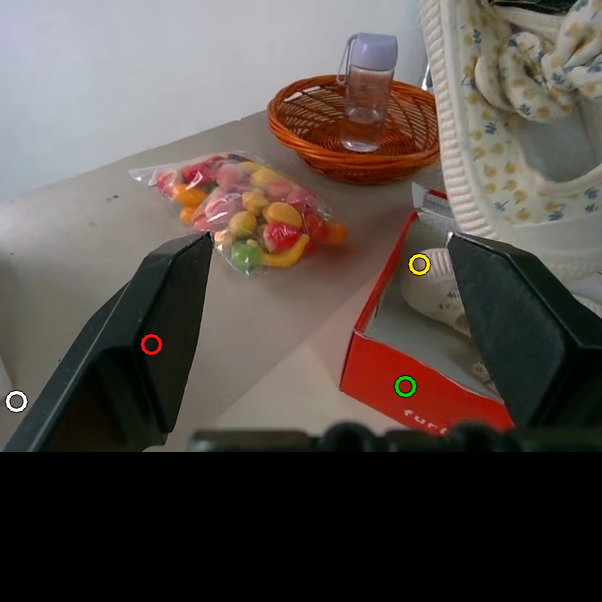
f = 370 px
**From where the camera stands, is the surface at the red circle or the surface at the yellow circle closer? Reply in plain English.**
I'd say the surface at the red circle.

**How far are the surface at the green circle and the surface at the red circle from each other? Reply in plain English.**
Estimated: 7.6 inches.

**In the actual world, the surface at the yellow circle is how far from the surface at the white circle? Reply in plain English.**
11.9 inches

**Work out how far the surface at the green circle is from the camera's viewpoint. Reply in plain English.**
Depth: 8.7 inches.

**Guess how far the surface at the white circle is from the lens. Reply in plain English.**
It's 10.0 inches away.

